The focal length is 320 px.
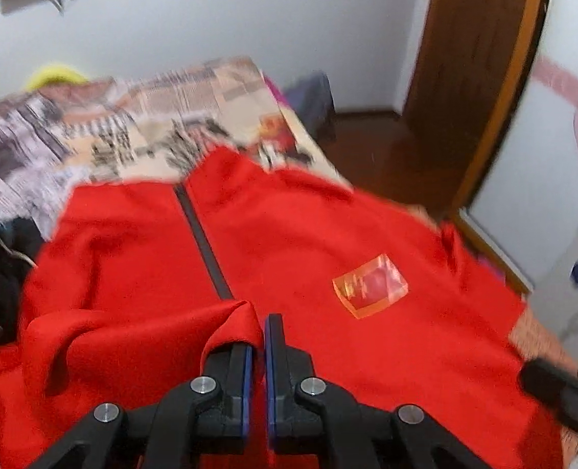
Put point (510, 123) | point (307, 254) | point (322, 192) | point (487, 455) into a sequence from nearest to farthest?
point (487, 455) < point (307, 254) < point (322, 192) < point (510, 123)

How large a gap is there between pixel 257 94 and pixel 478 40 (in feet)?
5.353

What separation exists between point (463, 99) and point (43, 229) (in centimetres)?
212.2

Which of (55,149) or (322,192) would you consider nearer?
(322,192)

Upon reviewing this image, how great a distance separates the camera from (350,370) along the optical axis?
19.7cm

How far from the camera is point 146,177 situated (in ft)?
1.157

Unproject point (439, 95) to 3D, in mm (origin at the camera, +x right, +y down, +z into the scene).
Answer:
(1018, -928, 1783)

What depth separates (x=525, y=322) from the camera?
0.898 ft

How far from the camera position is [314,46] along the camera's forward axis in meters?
1.511

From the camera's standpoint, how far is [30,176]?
1.210 ft

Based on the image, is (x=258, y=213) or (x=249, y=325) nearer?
(x=249, y=325)

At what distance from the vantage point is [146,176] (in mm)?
353

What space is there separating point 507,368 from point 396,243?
155mm

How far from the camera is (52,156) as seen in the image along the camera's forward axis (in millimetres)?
413

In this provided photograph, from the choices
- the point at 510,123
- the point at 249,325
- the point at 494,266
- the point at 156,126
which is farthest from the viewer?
the point at 494,266

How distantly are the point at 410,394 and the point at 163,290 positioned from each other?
210 millimetres

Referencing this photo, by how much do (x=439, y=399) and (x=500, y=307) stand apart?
0.174 metres

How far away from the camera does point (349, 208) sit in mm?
309

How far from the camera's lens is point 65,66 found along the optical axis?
908 millimetres

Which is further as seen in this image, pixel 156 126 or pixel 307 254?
pixel 156 126

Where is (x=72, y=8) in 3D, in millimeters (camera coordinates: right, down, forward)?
(-802, -902, 760)

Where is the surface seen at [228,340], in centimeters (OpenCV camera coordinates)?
(-1.9, 3.5, 9.7)

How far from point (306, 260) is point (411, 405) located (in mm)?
207
